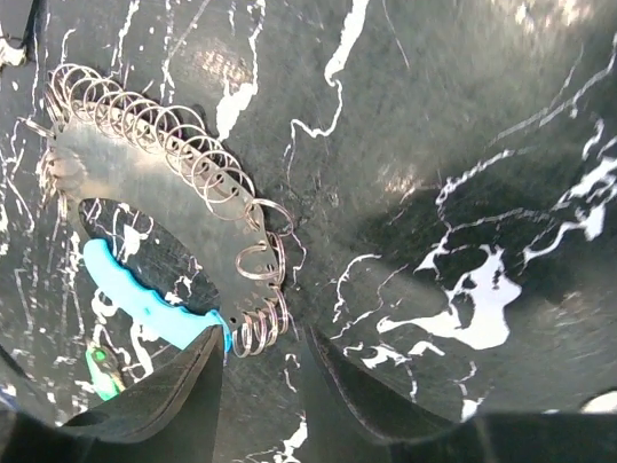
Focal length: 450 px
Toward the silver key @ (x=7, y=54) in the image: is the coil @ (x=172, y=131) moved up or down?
up
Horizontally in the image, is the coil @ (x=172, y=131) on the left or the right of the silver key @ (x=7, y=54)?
right
